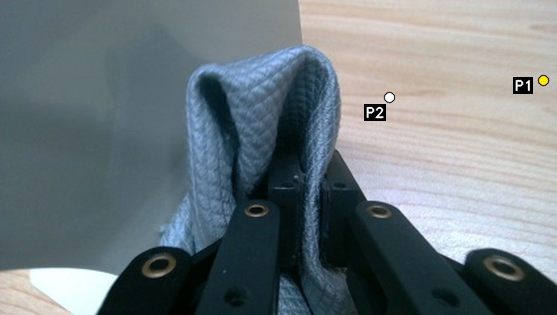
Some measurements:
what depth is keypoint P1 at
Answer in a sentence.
The camera is 14.2 centimeters from keypoint P1.
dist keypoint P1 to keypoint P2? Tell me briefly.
Around 7.5 centimeters, point to point.
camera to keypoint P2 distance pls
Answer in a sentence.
I'd estimate 15.2 centimeters.
